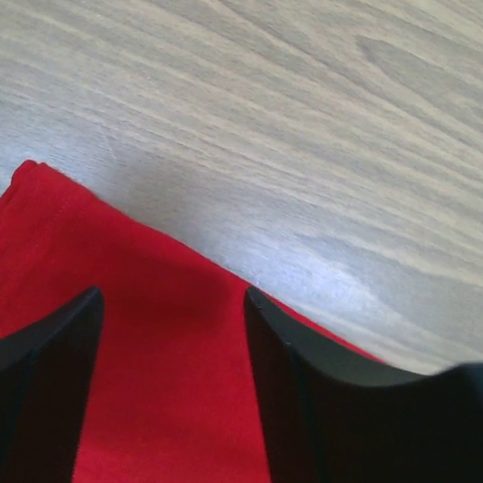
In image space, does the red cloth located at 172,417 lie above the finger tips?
no

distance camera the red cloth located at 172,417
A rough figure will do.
approximately 178 mm

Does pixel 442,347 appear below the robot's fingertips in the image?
yes

